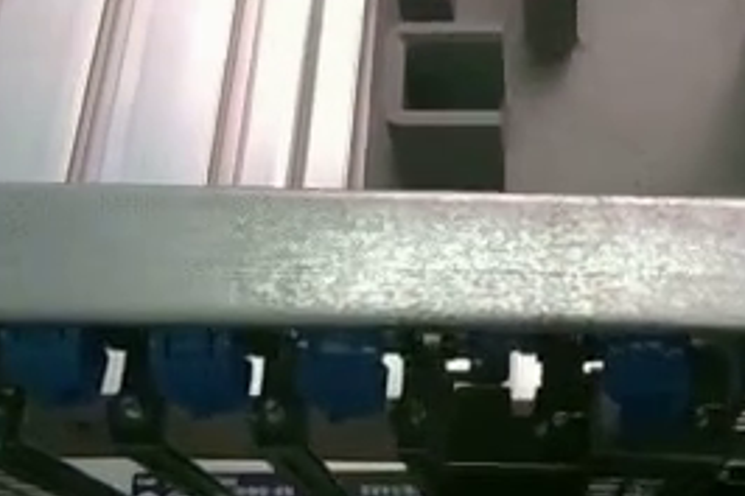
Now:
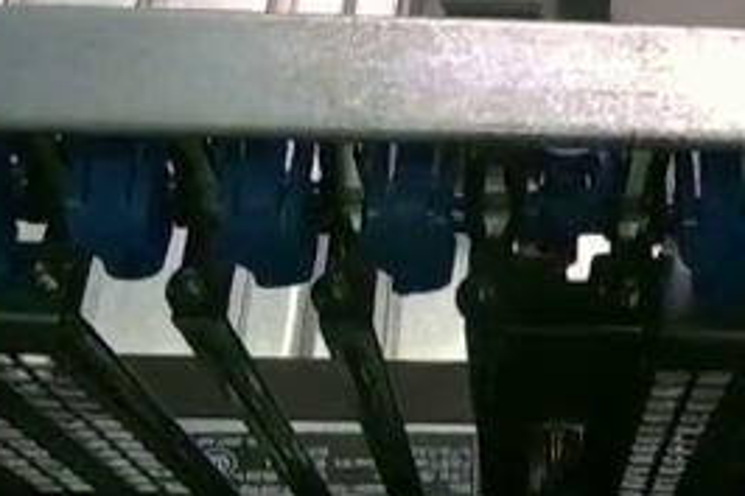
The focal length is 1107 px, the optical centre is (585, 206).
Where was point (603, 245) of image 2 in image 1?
[535, 367]
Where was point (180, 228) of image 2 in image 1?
[118, 351]
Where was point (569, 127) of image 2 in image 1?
[477, 312]
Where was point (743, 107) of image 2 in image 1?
[651, 287]
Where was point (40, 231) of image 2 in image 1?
out of view
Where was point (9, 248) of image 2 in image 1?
out of view
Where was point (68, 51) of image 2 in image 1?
out of view
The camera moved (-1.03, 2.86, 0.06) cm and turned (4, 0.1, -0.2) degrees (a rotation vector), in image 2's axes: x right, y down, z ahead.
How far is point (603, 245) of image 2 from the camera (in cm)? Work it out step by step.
In image 1: (535, 367)
Lens distortion: small
With the camera's turn undone = (535, 367) rotated by (-4, -0.1, 0.2) degrees = (532, 447)
Parallax in y = 447 − 245 = 202 px
Pixels from centre = 447 − 206 = 241 px
Depth = (focal length × move down − pixels from centre × move ahead) ÷ parallax = (1107 × 2.86 − 241 × 0.06) ÷ 202 = (3166.02 − 14.46) ÷ 202 = 3151.56 ÷ 202 = 15.6 cm
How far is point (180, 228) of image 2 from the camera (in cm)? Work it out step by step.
In image 1: (118, 351)
Lens distortion: small
With the camera's turn undone = (118, 351) rotated by (-4, -0.1, 0.2) degrees = (110, 429)
Parallax in y = 429 − 228 = 201 px
Pixels from centre = 429 − 206 = 223 px
Depth = (focal length × move down − pixels from centre × move ahead) ÷ parallax = (1107 × 2.86 − 223 × 0.06) ÷ 201 = (3166.02 − 13.38) ÷ 201 = 3152.64 ÷ 201 = 15.7 cm
